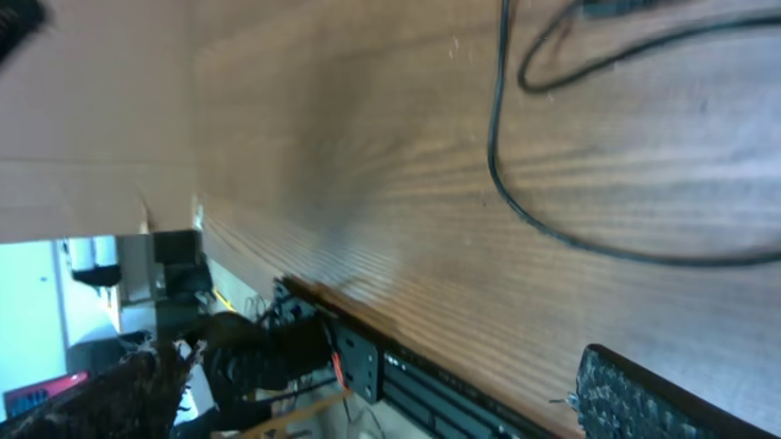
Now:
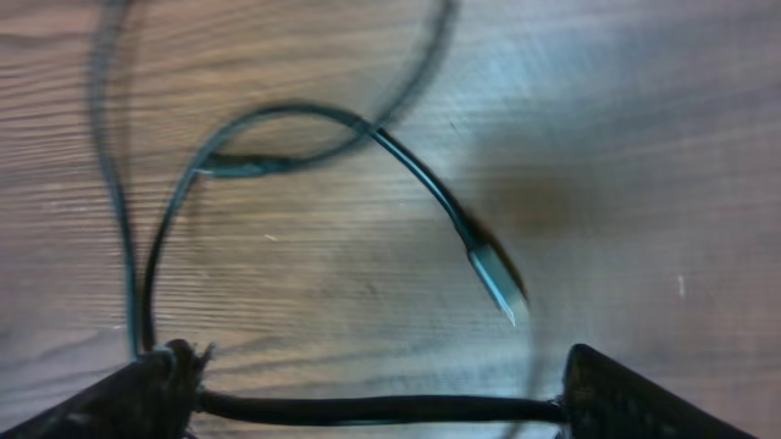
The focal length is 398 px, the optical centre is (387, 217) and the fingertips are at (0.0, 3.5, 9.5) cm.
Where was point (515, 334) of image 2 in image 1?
out of view
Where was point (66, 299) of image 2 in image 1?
[442, 119]
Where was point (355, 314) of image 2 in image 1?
[679, 127]
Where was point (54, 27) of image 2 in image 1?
out of view
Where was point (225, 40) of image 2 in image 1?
out of view
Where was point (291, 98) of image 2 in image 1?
out of view
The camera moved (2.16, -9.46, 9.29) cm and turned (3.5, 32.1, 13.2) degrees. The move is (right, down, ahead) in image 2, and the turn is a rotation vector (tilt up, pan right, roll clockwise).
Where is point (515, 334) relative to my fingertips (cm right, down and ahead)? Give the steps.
In image 1: out of view, so can't triangulate
Depth by eye ≈ 15.3 cm
Right of the camera = (x - centre x) × depth / focal length = (515 - 387) × 15.3 / 398 = 4.9 cm
Down from the camera = (y - centre y) × depth / focal length = (334 - 217) × 15.3 / 398 = 4.5 cm
Offset = (right, down, depth) - fingertips = (4.9, 4.5, 15.3) - (0.0, 3.5, 9.5) = (4.9, 1.0, 5.8) cm
Is that point where the fingertips would close? no
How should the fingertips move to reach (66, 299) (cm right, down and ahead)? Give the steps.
In image 1: (442, 119)
Lens distortion: small
Corrected for the turn = (442, 119) rotated by (-3.5, -32.1, -13.2) degrees = (186, 153)
Shift in y = 153 - 299 = -146 px
Pixels from centre = 153 - 217 = -64 px
Depth = (focal length × move down - pixels from centre × move ahead) / shift = (398 × (-9.46) - (-64) × 9.29) / (-146) = (-3765.08 - (-594.56)) / (-146) = -3170.52 / (-146) = 21.7 cm
Right of the camera ≈ -17.7 cm
Down from the camera ≈ 4.6 cm
Offset = (right, down, depth) - fingertips = (-17.7, 4.6, 21.7) - (0.0, 3.5, 9.5) = (-17.7, 1.1, 12.2) cm
Is that point where the fingertips would close? no
